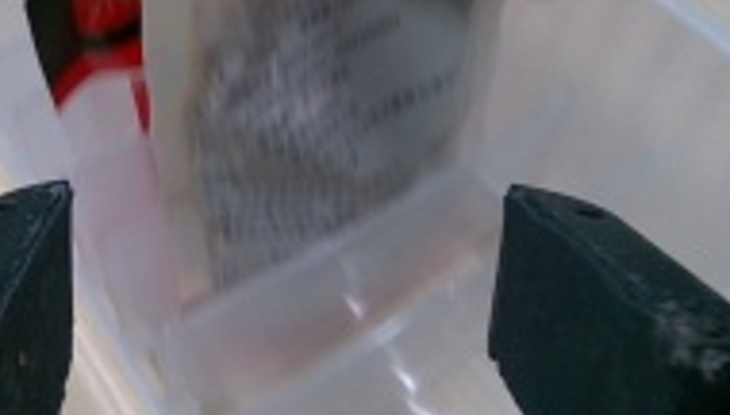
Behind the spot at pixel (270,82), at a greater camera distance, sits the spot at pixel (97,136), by 37mm.
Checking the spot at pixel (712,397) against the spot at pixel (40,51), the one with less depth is the spot at pixel (712,397).
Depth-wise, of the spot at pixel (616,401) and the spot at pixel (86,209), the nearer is the spot at pixel (616,401).
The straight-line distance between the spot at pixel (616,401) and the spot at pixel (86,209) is 153mm.
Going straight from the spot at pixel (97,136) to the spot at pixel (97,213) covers 20mm.
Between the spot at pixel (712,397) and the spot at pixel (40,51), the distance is 142mm.
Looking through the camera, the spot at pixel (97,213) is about 204mm away.
